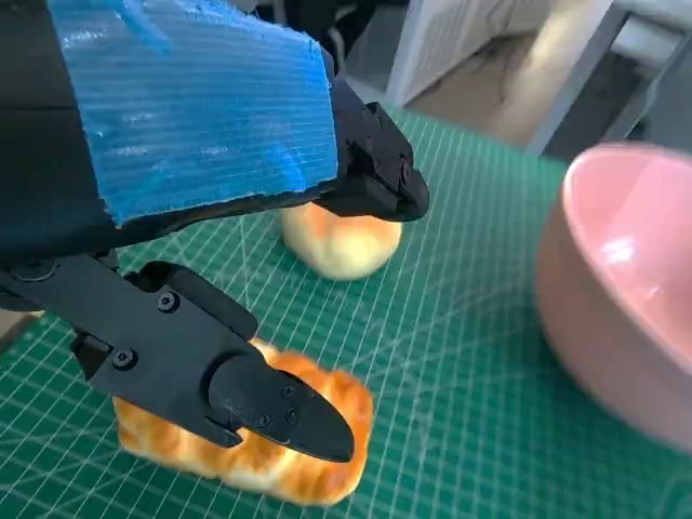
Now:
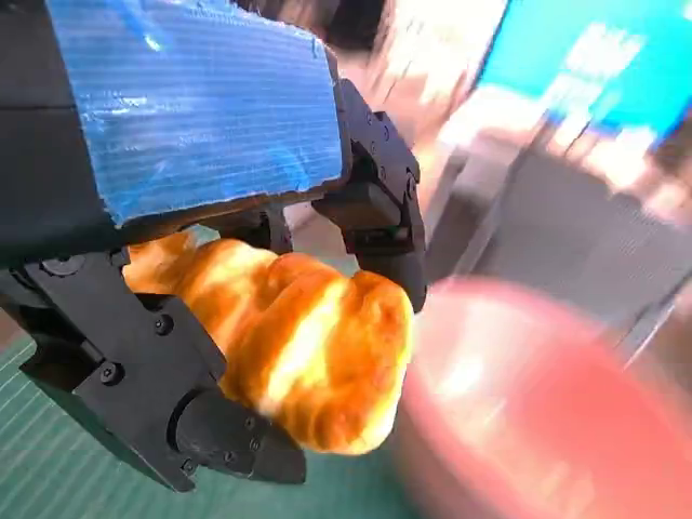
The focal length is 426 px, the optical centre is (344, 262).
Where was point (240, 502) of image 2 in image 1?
[399, 330]
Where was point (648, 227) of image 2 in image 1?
out of view
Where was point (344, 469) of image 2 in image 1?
[500, 316]
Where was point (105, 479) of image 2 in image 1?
[280, 293]
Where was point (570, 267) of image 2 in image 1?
out of view
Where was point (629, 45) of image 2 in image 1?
out of view
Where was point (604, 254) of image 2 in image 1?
out of view
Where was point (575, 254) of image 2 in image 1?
out of view
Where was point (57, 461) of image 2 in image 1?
[240, 273]
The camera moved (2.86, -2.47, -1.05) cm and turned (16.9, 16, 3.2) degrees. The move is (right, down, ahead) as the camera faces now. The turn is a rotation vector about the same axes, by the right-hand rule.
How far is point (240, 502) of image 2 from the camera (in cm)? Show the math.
Same point in image 1: (399, 330)
Lens distortion: small
Without the rotation = (399, 330) rotated by (-16.9, -16, -3.2) degrees = (286, 470)
Disparity in x = 286 − 240 = 46 px
Pixels from centre = 286 − 344 = -58 px
Depth = (focal length × move right − pixels from centre × move ahead) / disparity = (426 × 2.86 − (-58) × (-1.05)) / 46 = (1218.36 − 60.9) / 46 = 1157.46 / 46 = 25.2 cm
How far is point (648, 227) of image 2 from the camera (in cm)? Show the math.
Same point in image 1: out of view, so can't triangulate
Estimated depth ≈ 92.7 cm
